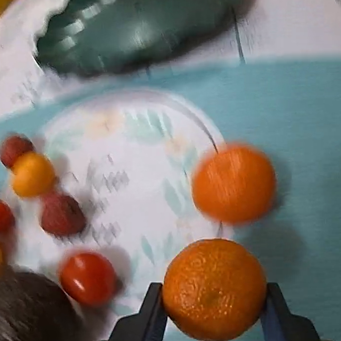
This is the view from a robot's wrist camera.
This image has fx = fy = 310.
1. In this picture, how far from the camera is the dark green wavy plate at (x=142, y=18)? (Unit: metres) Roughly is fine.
about 0.30 metres
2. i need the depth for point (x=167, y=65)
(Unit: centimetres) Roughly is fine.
about 25 centimetres
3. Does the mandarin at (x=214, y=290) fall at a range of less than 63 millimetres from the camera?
no
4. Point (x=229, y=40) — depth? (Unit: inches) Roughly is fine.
about 10 inches
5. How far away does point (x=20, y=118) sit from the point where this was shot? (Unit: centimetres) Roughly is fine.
about 29 centimetres
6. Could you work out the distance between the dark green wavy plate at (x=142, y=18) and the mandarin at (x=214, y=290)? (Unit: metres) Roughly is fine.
about 0.29 metres
